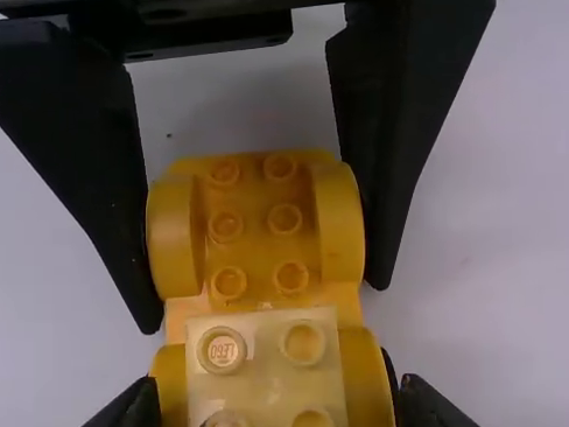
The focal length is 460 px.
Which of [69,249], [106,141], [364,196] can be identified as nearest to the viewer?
[106,141]

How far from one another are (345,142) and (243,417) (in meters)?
0.08

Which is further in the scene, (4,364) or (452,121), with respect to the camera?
(452,121)

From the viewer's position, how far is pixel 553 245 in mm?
142

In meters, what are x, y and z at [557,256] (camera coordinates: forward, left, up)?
(0.140, -0.084, -0.013)

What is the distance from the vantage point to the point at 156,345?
134 millimetres

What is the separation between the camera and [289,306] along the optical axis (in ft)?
0.37

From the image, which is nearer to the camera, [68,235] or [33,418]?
[33,418]

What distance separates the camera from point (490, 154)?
0.15 metres

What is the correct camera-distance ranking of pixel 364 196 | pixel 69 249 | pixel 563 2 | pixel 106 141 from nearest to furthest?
1. pixel 106 141
2. pixel 364 196
3. pixel 69 249
4. pixel 563 2

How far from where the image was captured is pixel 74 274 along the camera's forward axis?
144 millimetres

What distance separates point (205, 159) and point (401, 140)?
0.06 m

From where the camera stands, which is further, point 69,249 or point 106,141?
point 69,249

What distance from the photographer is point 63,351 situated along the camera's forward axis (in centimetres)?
13.4

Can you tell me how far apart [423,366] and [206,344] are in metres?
0.07

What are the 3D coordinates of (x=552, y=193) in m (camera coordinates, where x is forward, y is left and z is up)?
(0.149, -0.087, 0.007)

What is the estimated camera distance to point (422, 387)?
0.271 ft

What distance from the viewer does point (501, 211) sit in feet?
0.48

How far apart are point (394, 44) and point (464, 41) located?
0.046ft

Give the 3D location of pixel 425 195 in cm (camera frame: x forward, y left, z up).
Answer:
(15.0, -4.6, 0.6)

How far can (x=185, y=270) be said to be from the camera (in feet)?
0.37

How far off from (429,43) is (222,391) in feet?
0.27

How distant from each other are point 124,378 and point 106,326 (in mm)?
17
